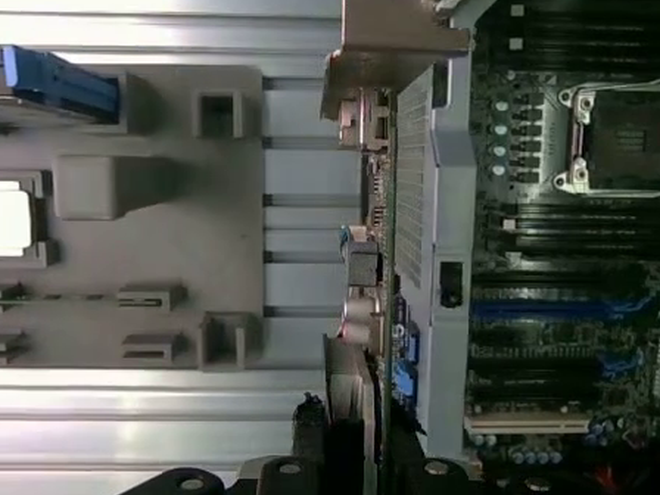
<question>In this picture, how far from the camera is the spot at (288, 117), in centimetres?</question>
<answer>The z-distance from the camera to the spot at (288, 117) is 39.9 cm.</answer>
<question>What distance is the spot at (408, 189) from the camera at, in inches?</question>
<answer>The camera is separated from the spot at (408, 189) by 12.0 in.</answer>
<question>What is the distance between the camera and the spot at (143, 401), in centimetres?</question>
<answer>The z-distance from the camera to the spot at (143, 401) is 42.1 cm.</answer>
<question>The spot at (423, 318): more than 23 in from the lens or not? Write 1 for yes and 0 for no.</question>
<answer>0</answer>
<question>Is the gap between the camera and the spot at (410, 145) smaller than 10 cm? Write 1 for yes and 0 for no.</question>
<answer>0</answer>
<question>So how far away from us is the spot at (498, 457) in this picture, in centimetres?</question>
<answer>Relative to the camera, the spot at (498, 457) sits at a depth of 41.7 cm.</answer>
